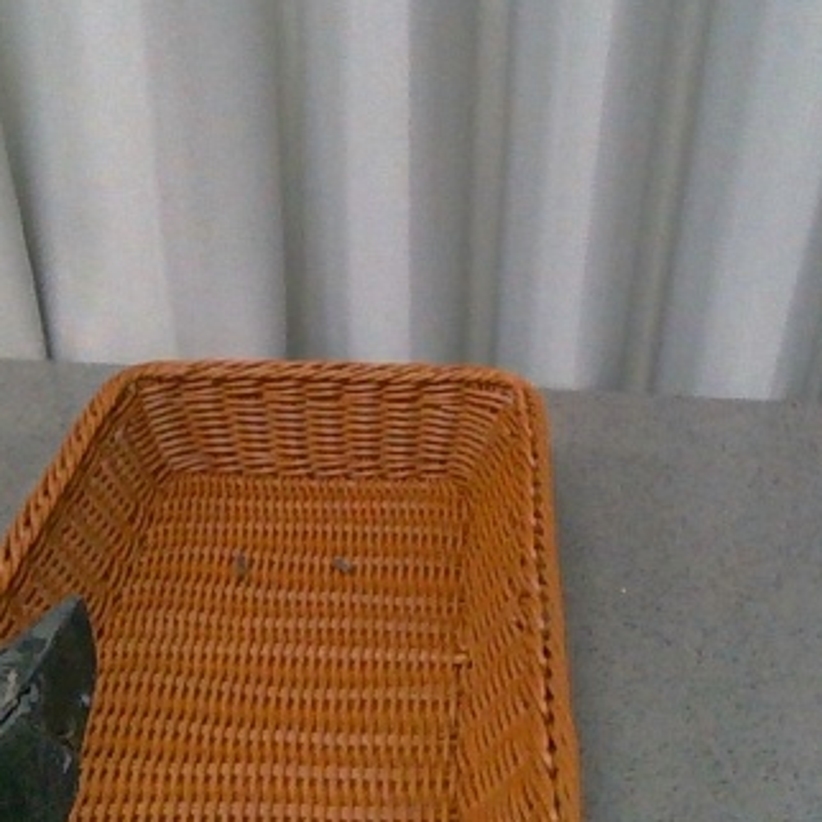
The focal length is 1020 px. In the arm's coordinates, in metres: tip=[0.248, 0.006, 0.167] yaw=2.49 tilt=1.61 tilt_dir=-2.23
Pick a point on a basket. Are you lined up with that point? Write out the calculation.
Basket: pixel (302, 547)
Spot straight below the gripper: below the picture
Error right in the picture ≈ -0.068 m
Error up in the picture ≈ 0.351 m
Picture right, in the arm's axes = (cos(yaw), sin(yaw)) = (cos(2.49), sin(2.49)) = (-0.795, 0.606)
Picture up, in the arm's axes = (-sin(yaw), cos(yaw)) = (-0.606, -0.795)
Move = error right · picture right + error up · picture up = -0.068 · (-0.795, 0.606) + 0.351 · (-0.606, -0.795) = (-0.159, -0.320) m
New position = tip + move = (0.248, 0.006) + (-0.159, -0.320) = (0.089, -0.314) m
Distance to move = √((-0.159)² + (-0.320)²) = 0.357 m
Lined up (within 0.02 m)? 0.357 ≥ 0.02, so no
